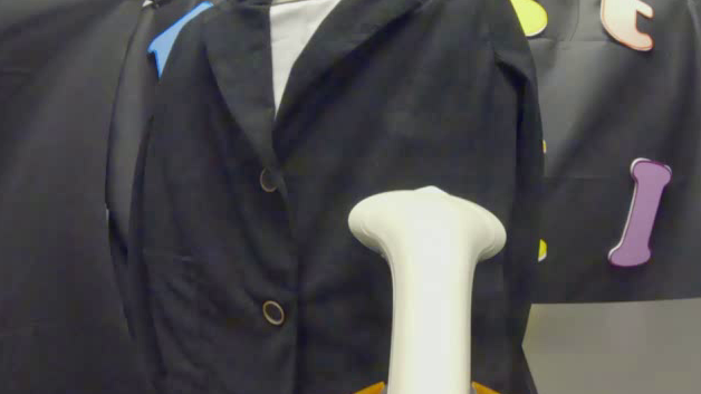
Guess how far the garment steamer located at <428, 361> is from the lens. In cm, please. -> Looks like 11.3 centimeters.
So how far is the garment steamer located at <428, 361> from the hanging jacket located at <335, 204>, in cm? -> It comes to 19.6 centimeters.
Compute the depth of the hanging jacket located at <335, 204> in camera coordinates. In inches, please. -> Roughly 11.7 inches from the viewpoint.
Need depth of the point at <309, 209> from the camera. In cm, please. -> Its depth is about 29.9 centimeters.
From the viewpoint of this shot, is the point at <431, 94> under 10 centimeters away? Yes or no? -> No.
